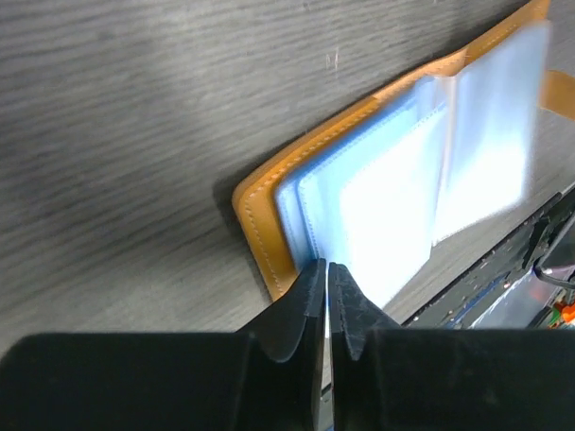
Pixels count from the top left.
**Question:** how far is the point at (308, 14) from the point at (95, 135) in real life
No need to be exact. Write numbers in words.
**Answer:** Six centimetres

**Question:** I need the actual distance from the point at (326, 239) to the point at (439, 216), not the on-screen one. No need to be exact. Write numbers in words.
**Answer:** Nine centimetres

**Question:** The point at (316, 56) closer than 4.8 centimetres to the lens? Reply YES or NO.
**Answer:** NO

